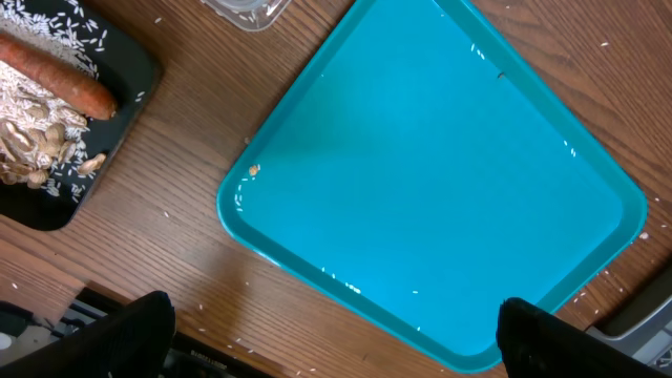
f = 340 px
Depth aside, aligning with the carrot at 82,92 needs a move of 7.7in to the left and 1.0in up.
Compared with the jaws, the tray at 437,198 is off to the right.
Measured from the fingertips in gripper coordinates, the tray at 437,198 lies 4.2in to the right, 3.8in down and 9.9in forward.
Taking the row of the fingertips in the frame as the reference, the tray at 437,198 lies above it.
